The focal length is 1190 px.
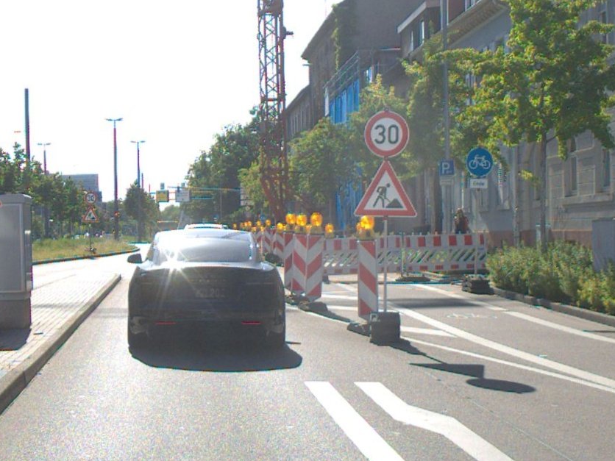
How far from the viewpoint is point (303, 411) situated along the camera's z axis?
32.8ft

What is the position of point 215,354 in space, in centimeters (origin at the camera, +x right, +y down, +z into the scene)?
(-110, 140, 1411)

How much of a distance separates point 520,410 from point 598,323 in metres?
8.63

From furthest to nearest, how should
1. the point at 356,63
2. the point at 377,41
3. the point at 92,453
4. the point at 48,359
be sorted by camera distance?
the point at 377,41, the point at 356,63, the point at 48,359, the point at 92,453

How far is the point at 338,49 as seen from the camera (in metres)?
77.9

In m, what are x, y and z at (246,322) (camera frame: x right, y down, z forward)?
(-0.70, 0.99, 13.43)

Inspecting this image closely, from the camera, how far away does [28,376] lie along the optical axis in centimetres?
1110

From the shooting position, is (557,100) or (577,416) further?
(557,100)

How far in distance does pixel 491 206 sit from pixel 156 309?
31.2 m

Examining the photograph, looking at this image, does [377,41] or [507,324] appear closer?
[507,324]

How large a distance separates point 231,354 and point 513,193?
2813 cm

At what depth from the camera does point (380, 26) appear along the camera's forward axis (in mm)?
77951

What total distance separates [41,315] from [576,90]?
11793mm

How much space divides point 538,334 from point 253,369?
18.5 feet

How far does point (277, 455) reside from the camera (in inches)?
320

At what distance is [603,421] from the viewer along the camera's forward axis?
9.92m

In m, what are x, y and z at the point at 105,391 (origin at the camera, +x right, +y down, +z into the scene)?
(-1.87, 1.42, 10.85)

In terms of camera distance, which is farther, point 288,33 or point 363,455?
point 288,33

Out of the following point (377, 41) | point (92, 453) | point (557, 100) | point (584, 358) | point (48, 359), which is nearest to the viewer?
point (92, 453)

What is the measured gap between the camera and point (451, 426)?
946cm

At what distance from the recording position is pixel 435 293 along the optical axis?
24.4 m

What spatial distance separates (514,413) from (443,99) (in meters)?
24.9

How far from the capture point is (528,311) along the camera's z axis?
67.4ft
